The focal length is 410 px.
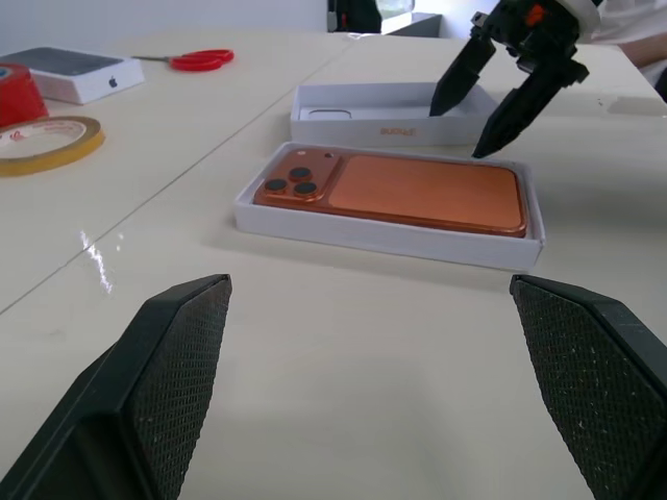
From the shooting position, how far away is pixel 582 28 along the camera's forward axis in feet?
0.81

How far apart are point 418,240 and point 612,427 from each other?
161 mm

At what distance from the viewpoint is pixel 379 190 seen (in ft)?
0.80

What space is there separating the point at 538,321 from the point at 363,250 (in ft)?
0.50

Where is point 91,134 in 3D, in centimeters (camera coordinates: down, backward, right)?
(-10.4, -36.1, -21.5)

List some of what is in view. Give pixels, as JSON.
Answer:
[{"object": "lid", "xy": [379, 116]}]

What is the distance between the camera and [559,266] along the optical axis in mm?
226

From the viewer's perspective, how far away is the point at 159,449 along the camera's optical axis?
0.207 feet

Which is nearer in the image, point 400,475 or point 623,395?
point 623,395

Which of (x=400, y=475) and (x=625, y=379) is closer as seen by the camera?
(x=625, y=379)

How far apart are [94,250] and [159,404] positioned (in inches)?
8.60

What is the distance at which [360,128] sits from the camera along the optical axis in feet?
1.13

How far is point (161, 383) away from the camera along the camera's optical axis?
0.06 metres

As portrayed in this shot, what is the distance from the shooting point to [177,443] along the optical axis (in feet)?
0.23

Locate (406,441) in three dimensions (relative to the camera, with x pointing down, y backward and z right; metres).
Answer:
(0.068, -0.147, 0.026)

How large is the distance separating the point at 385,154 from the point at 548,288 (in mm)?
208

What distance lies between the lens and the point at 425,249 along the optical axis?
227mm

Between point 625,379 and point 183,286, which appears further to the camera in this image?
point 183,286
